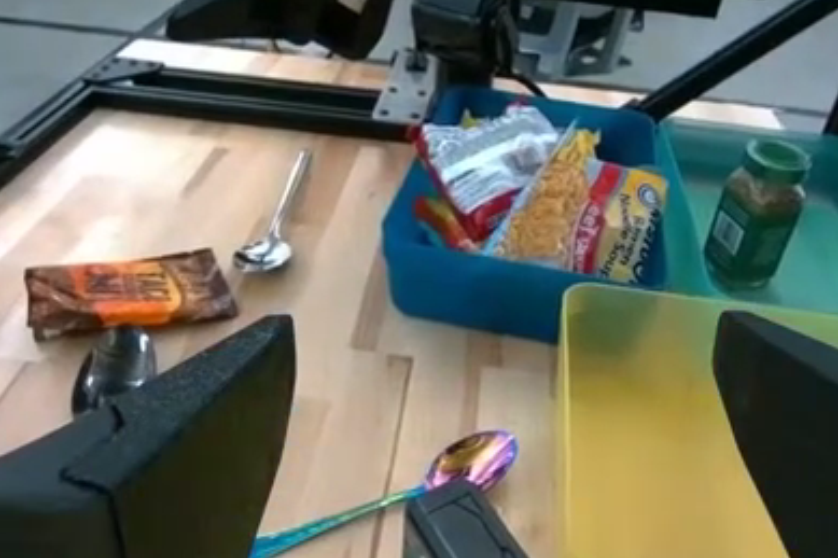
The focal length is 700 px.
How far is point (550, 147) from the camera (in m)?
0.520
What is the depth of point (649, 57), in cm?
238.8
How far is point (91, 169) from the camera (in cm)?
60.4
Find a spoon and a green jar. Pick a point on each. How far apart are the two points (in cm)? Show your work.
Spoon: pixel (477, 457), depth ≈ 36.9 cm
Green jar: pixel (755, 220), depth ≈ 49.3 cm
Offset in the image plane ≈ 23.9 cm
Depth offset = 49.3 - 36.9 = 12.4 cm
Distance = sqrt(offset in the image plane^2 + depth offset^2) = sqrt(23.9^2 + 12.4^2) = 26.9 cm
